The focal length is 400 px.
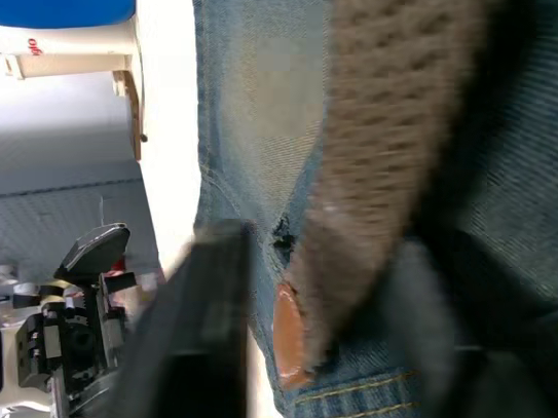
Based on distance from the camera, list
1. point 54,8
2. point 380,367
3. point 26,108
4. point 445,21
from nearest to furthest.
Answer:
point 445,21 < point 380,367 < point 54,8 < point 26,108

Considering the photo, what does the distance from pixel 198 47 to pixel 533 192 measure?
27.4cm

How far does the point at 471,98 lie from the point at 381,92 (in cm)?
1.8

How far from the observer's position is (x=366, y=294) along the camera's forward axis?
3.46 inches

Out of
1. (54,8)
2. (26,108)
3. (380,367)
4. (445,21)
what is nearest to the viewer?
(445,21)

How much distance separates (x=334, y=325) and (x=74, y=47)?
710mm

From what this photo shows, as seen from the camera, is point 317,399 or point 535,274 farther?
point 317,399

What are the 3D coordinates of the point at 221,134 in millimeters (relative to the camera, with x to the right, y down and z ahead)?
(-41, -53, 286)

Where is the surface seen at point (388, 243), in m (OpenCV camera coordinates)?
(0.023, 0.007, 0.082)

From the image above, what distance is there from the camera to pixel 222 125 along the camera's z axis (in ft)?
0.920

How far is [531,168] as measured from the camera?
0.236ft

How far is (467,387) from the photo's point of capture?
0.200 feet

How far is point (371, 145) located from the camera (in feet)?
0.253

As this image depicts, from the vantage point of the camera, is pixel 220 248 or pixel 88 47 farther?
pixel 88 47

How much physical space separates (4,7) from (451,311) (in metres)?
0.660

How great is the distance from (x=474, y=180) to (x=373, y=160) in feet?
0.071

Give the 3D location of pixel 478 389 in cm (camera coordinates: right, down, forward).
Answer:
(3.1, 2.8, 6.0)

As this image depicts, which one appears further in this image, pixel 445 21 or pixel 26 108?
pixel 26 108

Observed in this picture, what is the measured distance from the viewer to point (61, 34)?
0.628 m

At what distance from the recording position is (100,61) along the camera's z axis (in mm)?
749

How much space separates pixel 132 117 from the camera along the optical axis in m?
0.760

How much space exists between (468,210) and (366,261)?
0.078ft

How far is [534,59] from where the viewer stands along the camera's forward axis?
70 mm
